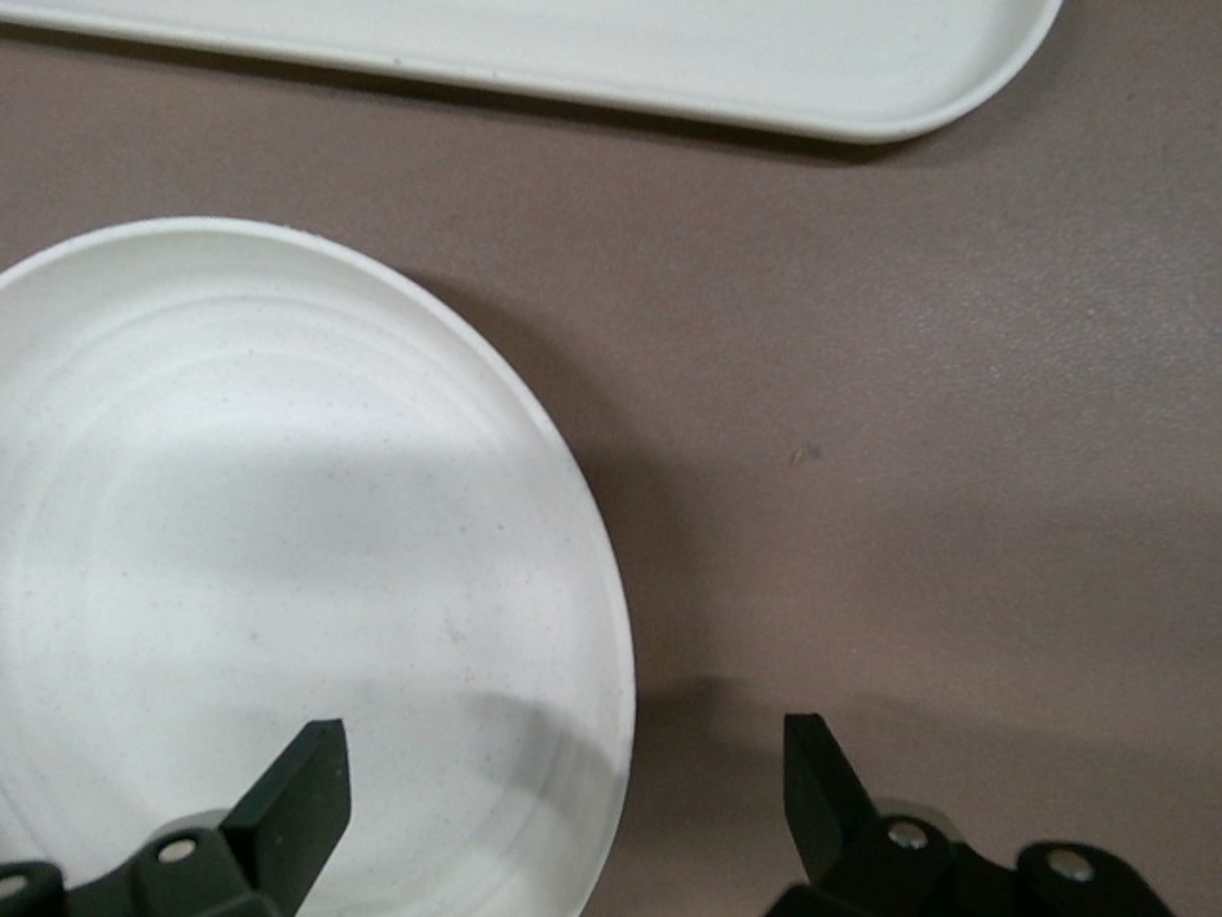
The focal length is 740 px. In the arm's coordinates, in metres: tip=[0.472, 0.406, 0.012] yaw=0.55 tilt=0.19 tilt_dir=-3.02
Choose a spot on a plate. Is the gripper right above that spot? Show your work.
Plate: at (291, 501)
Where the gripper would land: (569, 727)
Gap right in the image ≈ -0.070 m
Gap up in the image ≈ 0.051 m
Image right, in the arm's axes = (cos(yaw), sin(yaw)) = (cos(0.55), sin(0.55)) = (0.853, 0.523)
Image up, in the arm's axes = (-sin(yaw), cos(yaw)) = (-0.523, 0.853)
Move = gap right × image right + gap up × image up = -0.070 × (0.853, 0.523) + 0.051 × (-0.523, 0.853) = (-0.086, 0.007) m
Target = tip + move = (0.472, 0.406) + (-0.086, 0.007) = (0.386, 0.413) m
Length of the move = √((-0.086)² + 0.007²) = 0.086 m
Lined up (within 0.02 m)? 0.086 ≥ 0.02, so no
